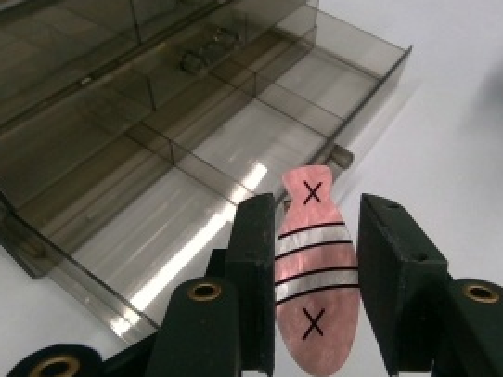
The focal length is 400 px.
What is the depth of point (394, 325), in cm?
7.4
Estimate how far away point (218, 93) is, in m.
0.245
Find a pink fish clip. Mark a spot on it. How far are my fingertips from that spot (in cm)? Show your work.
Where the fingertips would meet: at (316, 229), depth ≈ 11.4 cm
Pink fish clip: at (316, 270), depth ≈ 9.3 cm
Ahead = object depth - fingertip depth = 9.3 - 11.4 = -2.1 cm
Right of the fingertips ≈ -0.2 cm
Down from the fingertips ≈ 0.8 cm
Straight-line distance = √(ahead² + right² + down²) = √((-2.1)² + (-0.2)² + 0.8²) = 2.3 cm
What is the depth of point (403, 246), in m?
0.075
